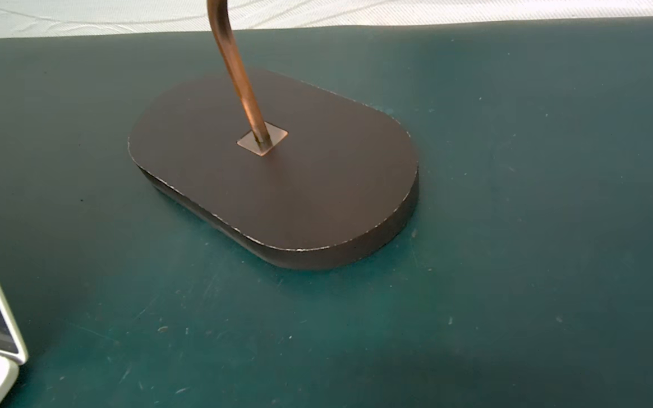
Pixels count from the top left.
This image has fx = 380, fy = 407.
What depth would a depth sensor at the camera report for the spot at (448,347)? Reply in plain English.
It's roughly 18 cm from the lens.
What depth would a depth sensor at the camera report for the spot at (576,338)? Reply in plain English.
It's roughly 17 cm from the lens.
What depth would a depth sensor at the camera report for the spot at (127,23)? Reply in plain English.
It's roughly 49 cm from the lens.
